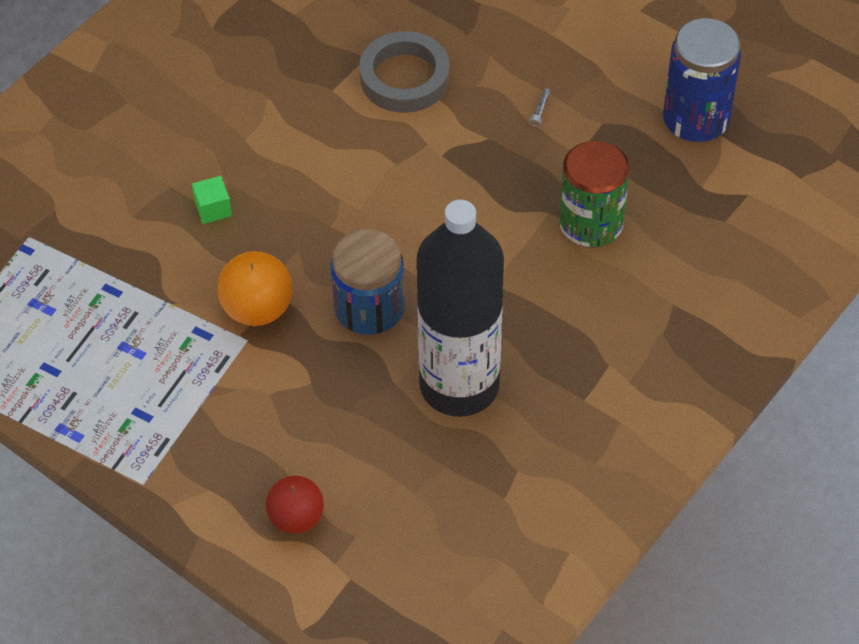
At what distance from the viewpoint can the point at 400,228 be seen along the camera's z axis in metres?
2.42

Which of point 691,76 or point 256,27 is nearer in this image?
point 691,76

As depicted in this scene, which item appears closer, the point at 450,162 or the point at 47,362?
the point at 47,362

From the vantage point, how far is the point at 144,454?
7.391 ft

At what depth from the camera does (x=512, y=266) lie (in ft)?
7.83

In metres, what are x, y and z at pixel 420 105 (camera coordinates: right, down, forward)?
(-0.011, -0.259, 2.510)

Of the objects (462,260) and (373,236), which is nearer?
(462,260)

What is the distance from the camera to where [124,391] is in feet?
7.54

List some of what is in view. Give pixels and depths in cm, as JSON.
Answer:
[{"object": "cube", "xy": [211, 199], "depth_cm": 240.0}, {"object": "can", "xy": [593, 193], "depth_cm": 231.3}]

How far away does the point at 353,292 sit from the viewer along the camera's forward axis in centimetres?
226.9

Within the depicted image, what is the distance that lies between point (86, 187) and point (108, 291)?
153mm

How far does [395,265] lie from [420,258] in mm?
169

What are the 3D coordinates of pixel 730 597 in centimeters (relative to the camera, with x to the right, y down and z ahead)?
(43.1, 39.4, 300.2)

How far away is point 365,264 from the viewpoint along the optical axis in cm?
226.7

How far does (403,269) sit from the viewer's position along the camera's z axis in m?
2.29

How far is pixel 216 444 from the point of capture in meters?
2.26

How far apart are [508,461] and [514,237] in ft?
0.97

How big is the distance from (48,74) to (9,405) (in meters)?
0.47
